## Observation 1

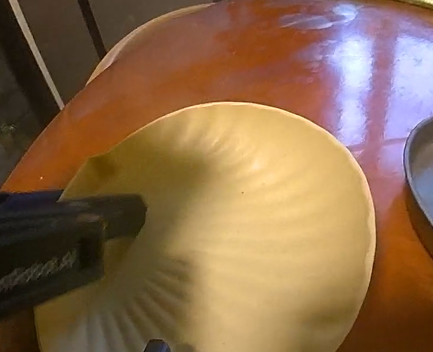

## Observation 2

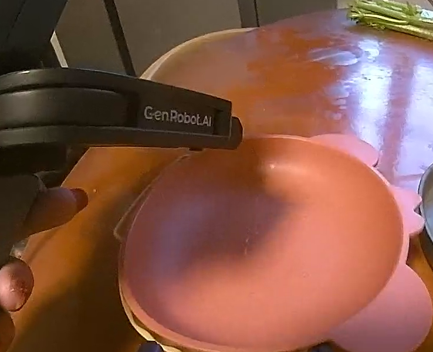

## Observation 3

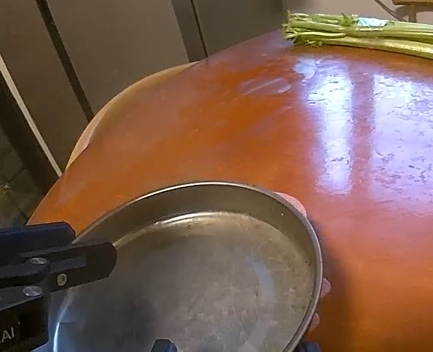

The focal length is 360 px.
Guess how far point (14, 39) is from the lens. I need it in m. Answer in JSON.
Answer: {"result_m": 1.150}
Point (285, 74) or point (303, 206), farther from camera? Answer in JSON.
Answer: {"result": "point (285, 74)"}
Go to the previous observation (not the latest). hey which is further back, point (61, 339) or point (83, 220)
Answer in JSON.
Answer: {"result": "point (83, 220)"}
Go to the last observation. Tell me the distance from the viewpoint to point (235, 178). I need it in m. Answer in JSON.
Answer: {"result_m": 0.282}
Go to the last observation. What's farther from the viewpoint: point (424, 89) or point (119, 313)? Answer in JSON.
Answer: {"result": "point (424, 89)"}
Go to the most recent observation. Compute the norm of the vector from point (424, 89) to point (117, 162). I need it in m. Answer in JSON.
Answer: {"result_m": 0.336}
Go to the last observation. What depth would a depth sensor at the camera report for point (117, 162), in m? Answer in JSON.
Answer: {"result_m": 0.351}
